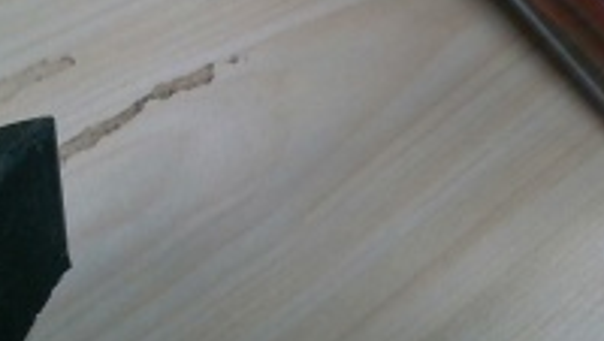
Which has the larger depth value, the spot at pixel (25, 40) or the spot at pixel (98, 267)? the spot at pixel (25, 40)
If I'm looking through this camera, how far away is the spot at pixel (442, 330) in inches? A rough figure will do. 6 inches
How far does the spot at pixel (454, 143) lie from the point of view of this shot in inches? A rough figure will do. 7 inches
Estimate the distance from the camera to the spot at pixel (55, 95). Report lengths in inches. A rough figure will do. 6 inches
